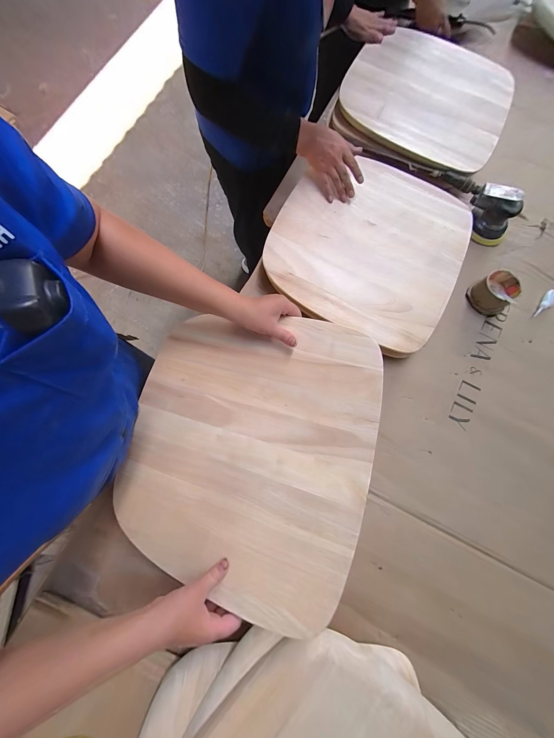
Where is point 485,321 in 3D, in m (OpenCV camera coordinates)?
(0.495, -0.114, 0.625)

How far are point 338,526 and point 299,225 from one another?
1.925ft

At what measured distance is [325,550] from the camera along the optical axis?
1.146 ft

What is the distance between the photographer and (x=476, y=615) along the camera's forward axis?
0.487 m

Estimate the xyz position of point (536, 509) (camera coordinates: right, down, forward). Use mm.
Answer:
(545, 295, 553)

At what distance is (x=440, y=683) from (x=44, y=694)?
0.594 m

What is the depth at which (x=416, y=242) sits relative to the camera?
599 millimetres

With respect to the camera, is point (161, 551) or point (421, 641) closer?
point (161, 551)

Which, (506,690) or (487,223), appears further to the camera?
(487,223)

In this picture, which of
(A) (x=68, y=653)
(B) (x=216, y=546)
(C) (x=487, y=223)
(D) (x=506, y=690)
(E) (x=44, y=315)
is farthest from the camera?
(C) (x=487, y=223)

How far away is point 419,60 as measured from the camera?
70.3 centimetres

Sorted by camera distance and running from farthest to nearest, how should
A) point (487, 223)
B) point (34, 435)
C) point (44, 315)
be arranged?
point (487, 223) > point (34, 435) > point (44, 315)

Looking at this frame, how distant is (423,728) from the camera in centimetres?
35.0

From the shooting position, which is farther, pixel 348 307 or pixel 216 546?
pixel 348 307

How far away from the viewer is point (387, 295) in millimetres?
564

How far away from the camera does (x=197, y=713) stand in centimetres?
35.8

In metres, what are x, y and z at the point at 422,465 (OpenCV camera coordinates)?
(0.303, 0.202, 0.550)

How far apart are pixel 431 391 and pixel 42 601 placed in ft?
2.645

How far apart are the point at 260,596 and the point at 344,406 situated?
0.926ft

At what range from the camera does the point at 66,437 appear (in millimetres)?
242

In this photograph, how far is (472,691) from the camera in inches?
18.06

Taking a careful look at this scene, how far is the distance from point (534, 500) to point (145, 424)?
2.654 feet

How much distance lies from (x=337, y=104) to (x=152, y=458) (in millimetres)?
936
